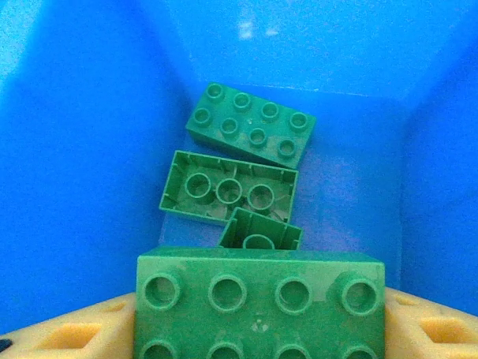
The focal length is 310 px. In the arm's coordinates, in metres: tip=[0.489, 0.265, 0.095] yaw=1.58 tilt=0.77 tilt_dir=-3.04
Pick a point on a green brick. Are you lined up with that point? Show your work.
Green brick: at (260, 308)
Going straight down, the gripper lands at: (256, 306)
Error right in the picture ≈ 0.003 m
Error up in the picture ≈ 0.000 m
Picture right, in the arm's axes = (cos(yaw), sin(yaw)) = (cos(1.58), sin(1.58)) = (-0.009, 1.000)
Picture up, in the arm's axes = (-sin(yaw), cos(yaw)) = (-1.000, -0.009)
Move = error right * picture right + error up * picture up = 0.003 * (-0.009, 1.000) + 0.000 * (-1.000, -0.009) = (0.000, 0.003) m
Target = tip + move = (0.489, 0.265) + (0.000, 0.003) = (0.489, 0.268) m
Distance to move = sqrt(0.000^2 + 0.003^2) = 0.003 m
Lined up (within 0.02 m)? 0.003 < 0.02, so yes
